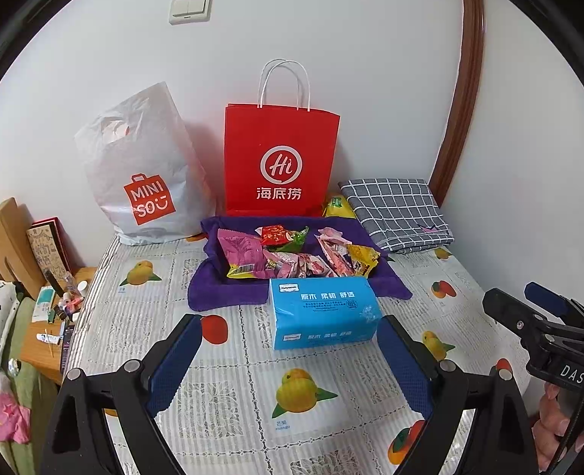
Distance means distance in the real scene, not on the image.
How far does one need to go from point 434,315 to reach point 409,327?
0.08 meters

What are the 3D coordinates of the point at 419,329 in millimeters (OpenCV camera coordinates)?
(229, 160, 346)

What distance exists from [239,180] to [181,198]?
4.84 inches

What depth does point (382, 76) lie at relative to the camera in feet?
1.55

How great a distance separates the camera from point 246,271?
37.9 centimetres

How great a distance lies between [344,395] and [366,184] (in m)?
0.53

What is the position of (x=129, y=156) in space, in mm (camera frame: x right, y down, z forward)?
(-277, -145, 313)

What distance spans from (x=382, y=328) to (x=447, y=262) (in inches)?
22.37

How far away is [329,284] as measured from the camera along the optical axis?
0.34 meters

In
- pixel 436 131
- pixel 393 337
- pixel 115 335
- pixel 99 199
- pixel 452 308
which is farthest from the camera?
pixel 436 131

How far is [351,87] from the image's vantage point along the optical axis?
48.5 cm

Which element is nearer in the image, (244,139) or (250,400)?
(250,400)

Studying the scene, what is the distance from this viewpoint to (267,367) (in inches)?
10.84

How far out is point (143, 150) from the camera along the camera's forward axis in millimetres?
316

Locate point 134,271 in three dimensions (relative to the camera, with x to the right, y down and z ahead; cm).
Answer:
(-30.5, 6.1, 37.3)

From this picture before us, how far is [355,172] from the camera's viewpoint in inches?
25.12

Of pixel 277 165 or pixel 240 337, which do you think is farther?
pixel 277 165

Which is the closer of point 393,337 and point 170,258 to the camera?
point 393,337

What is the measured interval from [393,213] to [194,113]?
0.56 meters

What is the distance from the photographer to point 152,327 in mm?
290

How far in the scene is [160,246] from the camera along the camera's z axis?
444 mm

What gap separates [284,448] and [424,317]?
0.33 meters

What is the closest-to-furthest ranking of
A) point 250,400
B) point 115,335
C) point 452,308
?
1. point 250,400
2. point 115,335
3. point 452,308
